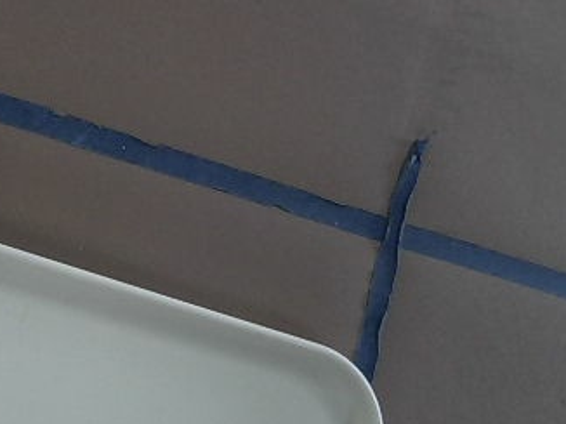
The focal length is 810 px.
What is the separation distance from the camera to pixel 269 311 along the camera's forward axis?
294 mm

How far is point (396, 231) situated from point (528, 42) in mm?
101

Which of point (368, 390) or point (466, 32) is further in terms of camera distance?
point (466, 32)

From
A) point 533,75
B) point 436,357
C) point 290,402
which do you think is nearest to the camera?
point 290,402

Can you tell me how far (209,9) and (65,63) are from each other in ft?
0.188

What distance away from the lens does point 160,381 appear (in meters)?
0.274

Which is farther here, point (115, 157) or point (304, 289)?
point (304, 289)

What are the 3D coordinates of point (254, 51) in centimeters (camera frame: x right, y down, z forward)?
(-1.1, -5.9, 30.1)

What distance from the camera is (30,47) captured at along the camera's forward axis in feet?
0.883

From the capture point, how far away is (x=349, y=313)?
30.7cm

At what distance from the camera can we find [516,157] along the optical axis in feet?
1.119

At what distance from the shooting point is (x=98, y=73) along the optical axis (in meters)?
0.277

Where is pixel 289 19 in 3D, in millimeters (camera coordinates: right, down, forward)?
(2, -72, 307)

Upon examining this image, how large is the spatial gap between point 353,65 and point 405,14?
0.032 meters

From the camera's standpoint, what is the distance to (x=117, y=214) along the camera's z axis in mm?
276

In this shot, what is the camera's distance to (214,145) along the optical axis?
0.292m

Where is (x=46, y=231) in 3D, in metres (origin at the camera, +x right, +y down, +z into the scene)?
(-0.080, 0.007, 0.266)

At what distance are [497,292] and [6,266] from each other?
0.192 metres

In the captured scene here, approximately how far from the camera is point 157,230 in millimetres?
281

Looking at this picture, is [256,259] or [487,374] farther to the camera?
[487,374]

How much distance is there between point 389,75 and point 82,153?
125 millimetres

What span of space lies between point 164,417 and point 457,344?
12.1 centimetres

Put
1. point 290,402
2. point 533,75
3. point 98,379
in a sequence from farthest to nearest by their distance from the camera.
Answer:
point 533,75 > point 290,402 > point 98,379
